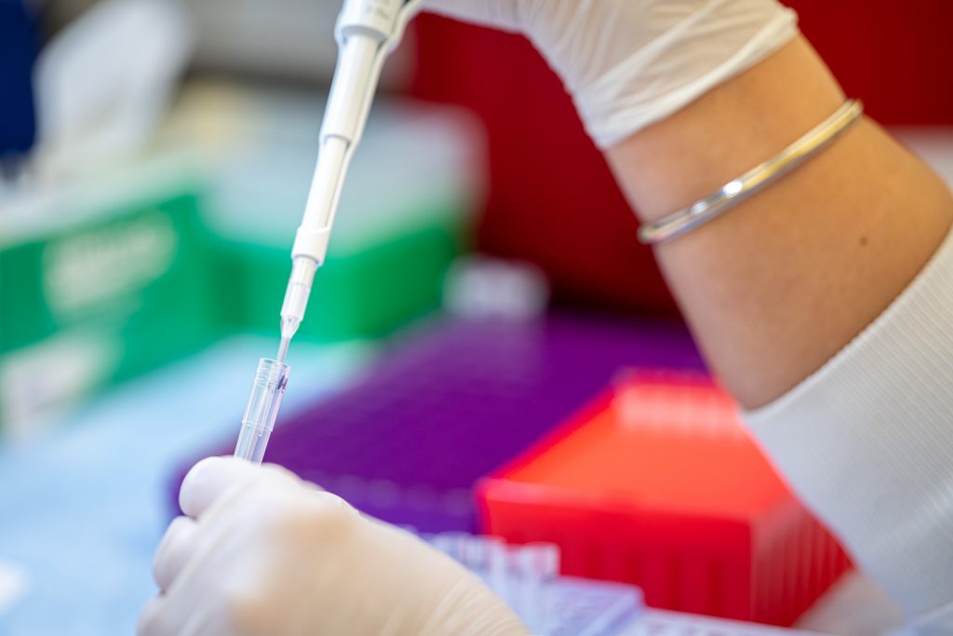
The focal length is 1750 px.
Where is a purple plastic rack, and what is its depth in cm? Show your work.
Pixel: (460, 409)
Edge pixels: (173, 497), (680, 325)
Apparent size = sqrt((680 - 173)^2 + (497 - 325)^2) = 535 px
Actual size: about 20.8 cm
Distance = focal length * actual size / apparent size = 1750 * 20.8 / 535 = 68.0 cm
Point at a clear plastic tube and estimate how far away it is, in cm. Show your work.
Pixel: (262, 409)
Edge pixels: (247, 459), (276, 360)
Apparent size = sqrt((276 - 247)^2 + (459 - 360)^2) = 103 px
Actual size: about 2.6 cm
Distance = focal length * actual size / apparent size = 1750 * 2.6 / 103 = 44.2 cm
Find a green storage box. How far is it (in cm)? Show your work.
Pixel: (368, 223)
Edge pixels: (220, 243), (479, 183)
Apparent size = sqrt((479 - 220)^2 + (243 - 183)^2) = 266 px
Actual size: about 12.8 cm
Distance = focal length * actual size / apparent size = 1750 * 12.8 / 266 = 84.2 cm
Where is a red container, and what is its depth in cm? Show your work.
Pixel: (669, 505)
Edge pixels: (526, 453), (846, 567)
Apparent size = sqrt((846 - 526)^2 + (567 - 453)^2) = 340 px
Actual size: about 10.8 cm
Distance = focal length * actual size / apparent size = 1750 * 10.8 / 340 = 55.6 cm
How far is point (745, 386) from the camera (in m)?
0.484
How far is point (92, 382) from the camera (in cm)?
75.2
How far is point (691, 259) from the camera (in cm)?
47.9
